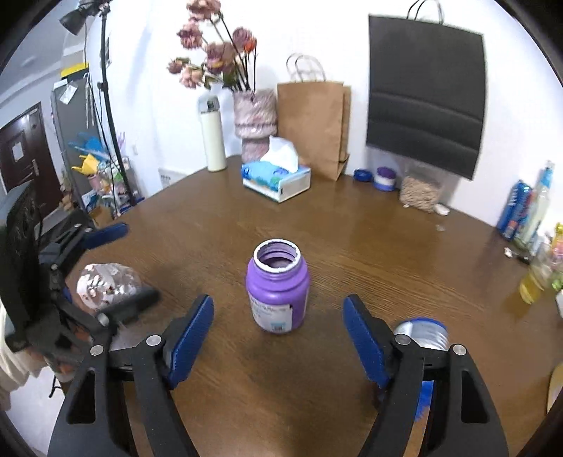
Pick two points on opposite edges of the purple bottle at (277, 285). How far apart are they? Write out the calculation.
Physical size ~ 5.8 cm
Endpoints: (246, 281), (308, 290)
Size in the image = sqrt((308 - 246)**2 + (290 - 281)**2) = 63 px
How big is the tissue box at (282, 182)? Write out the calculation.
Physical size ~ 16.0 cm
Endpoints: (242, 178), (309, 186)
Size in the image = sqrt((309 - 242)**2 + (186 - 178)**2) = 67 px
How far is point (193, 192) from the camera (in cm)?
51.9
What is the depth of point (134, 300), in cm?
12.0
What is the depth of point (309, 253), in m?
0.333
